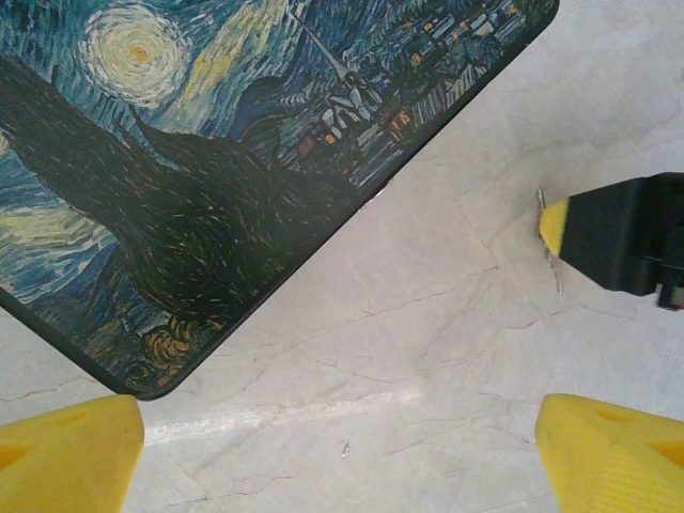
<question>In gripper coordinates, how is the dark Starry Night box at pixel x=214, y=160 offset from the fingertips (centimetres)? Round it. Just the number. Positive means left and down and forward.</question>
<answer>[4, -4, 8]</answer>
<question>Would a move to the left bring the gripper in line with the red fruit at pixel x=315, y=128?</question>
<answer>no red fruit in this image</answer>
